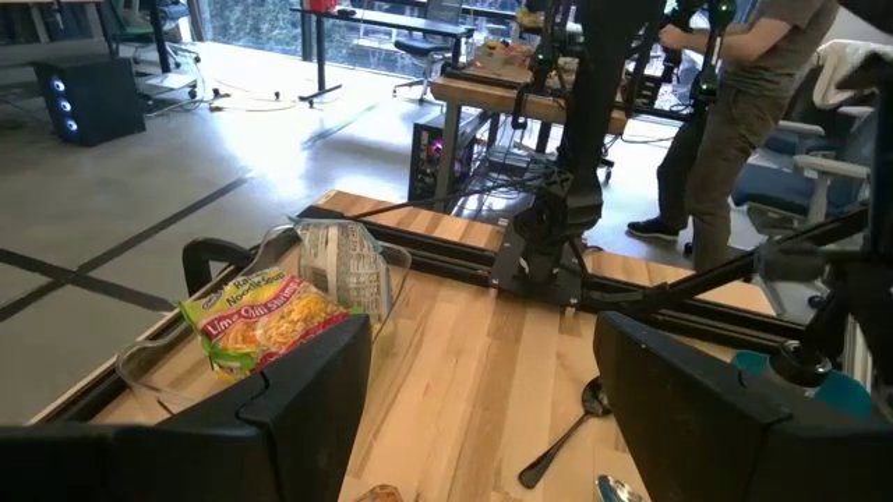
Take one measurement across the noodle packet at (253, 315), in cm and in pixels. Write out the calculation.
Real size ≈ 11.4 cm
Endpoints: (203, 345), (310, 283)
Size in pixels = √((310 − 203)² + (345 − 283)²) = 124 px
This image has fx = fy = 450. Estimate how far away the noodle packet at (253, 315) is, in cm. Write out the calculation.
Distance from the camera = focal length × real size / size in pixels = 450 × 11.4 / 124 = 41.4 cm
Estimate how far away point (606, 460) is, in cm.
42.8
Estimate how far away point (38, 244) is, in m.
2.032
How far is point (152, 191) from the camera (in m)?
2.571
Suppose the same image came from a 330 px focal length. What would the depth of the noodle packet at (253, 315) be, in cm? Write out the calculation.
Distance from the camera = focal length × real size / size in pixels = 330 × 11.4 / 124 = 30.3 cm
